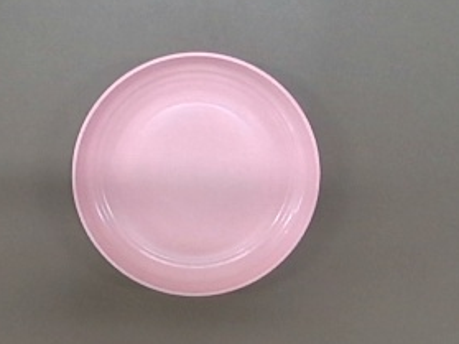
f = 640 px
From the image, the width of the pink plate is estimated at 19.7 centimetres.
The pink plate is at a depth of 52.8 centimetres.
